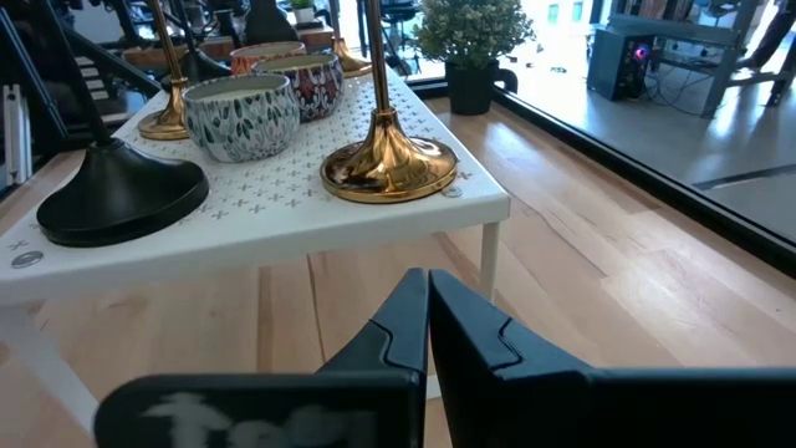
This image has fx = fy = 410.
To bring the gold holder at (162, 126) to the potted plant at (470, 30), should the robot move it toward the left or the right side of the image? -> right
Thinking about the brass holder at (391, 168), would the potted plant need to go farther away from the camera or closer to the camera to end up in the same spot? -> closer
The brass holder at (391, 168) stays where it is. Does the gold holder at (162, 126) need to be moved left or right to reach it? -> right
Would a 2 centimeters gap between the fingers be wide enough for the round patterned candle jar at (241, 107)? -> nope
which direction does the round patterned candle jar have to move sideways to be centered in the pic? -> right
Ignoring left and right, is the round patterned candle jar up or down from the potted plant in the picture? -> down
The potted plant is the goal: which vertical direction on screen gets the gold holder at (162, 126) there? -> up
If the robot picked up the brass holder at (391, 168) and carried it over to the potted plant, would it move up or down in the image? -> up
